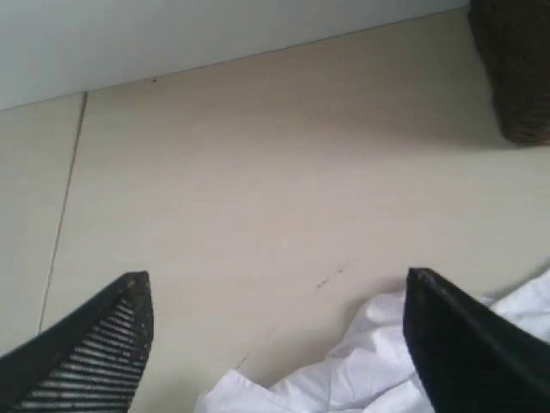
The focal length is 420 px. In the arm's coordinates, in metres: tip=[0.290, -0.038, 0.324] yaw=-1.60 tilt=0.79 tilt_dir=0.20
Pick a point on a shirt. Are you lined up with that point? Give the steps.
Shirt: pixel (369, 374)
Spot straight below the gripper: (349, 349)
Offset right in the image ≈ 0.019 m
Offset up in the image ≈ -0.021 m
Image right, in the arm's axes = (cos(yaw), sin(yaw)) = (cos(-1.60), sin(-1.60)) = (-0.029, -1.000)
Image up, in the arm's axes = (-sin(yaw), cos(yaw)) = (1.000, -0.029)
Move = offset right × image right + offset up × image up = 0.019 × (-0.029, -1.000) + (-0.021) × (1.000, -0.029) = (-0.022, -0.018) m
New position = tip + move = (0.290, -0.038) + (-0.022, -0.018) = (0.268, -0.056) m
Length of the move = √((-0.022)² + (-0.018)²) = 0.028 m
Lined up (within 0.02 m)? 0.028 ≥ 0.02, so no
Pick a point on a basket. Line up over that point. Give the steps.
Basket: pixel (516, 70)
Spot straight below the gripper: (349, 349)
Offset right in the image ≈ 0.190 m
Offset up in the image ≈ 0.269 m
Image right, in the arm's axes = (cos(yaw), sin(yaw)) = (cos(-1.60), sin(-1.60)) = (-0.029, -1.000)
Image up, in the arm's axes = (-sin(yaw), cos(yaw)) = (1.000, -0.029)
Move = offset right × image right + offset up × image up = 0.190 × (-0.029, -1.000) + 0.269 × (1.000, -0.029) = (0.263, -0.198) m
New position = tip + move = (0.290, -0.038) + (0.263, -0.198) = (0.553, -0.236) m
Length of the move = √(0.263² + (-0.198)²) = 0.329 m
Lined up to begin with (within 0.02 m)? 0.329 ≥ 0.02, so no
